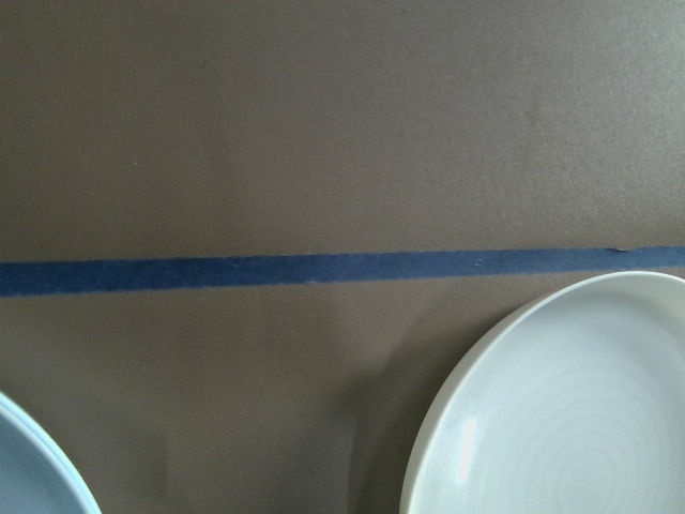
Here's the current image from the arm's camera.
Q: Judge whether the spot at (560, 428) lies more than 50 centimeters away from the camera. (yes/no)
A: no
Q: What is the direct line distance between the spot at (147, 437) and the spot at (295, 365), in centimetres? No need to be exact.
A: 5 centimeters
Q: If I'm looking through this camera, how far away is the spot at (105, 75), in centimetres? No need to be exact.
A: 14 centimeters
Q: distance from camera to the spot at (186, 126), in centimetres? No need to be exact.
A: 15 centimeters
